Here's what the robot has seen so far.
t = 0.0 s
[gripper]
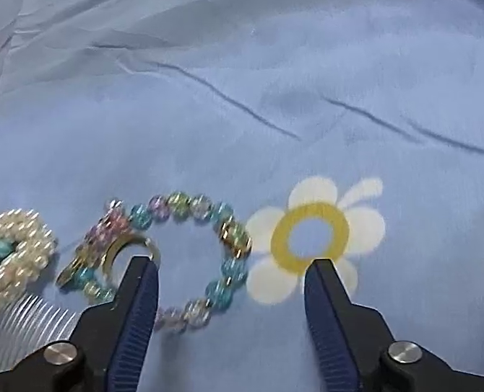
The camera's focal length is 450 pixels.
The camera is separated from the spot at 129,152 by 19 cm.
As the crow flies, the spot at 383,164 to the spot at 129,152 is 11 cm.
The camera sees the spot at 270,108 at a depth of 17 cm.
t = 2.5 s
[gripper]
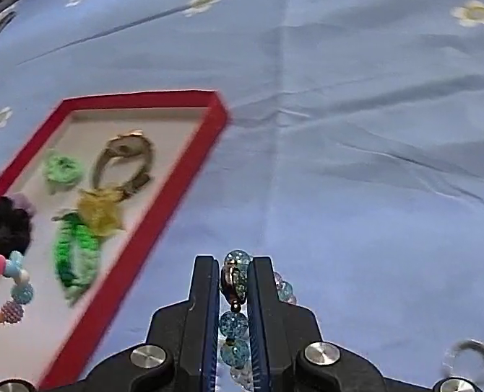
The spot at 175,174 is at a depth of 31 cm.
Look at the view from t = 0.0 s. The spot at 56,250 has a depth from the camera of 18 cm.
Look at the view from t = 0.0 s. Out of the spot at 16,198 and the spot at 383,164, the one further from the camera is the spot at 16,198.
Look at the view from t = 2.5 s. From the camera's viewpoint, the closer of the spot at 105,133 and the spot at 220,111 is the spot at 220,111.
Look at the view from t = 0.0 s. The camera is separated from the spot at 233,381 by 12 cm.
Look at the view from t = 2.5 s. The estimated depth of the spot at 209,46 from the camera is 44 cm.
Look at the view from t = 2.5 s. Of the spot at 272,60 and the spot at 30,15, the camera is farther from the spot at 30,15.
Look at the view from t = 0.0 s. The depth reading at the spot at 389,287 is 12 cm.
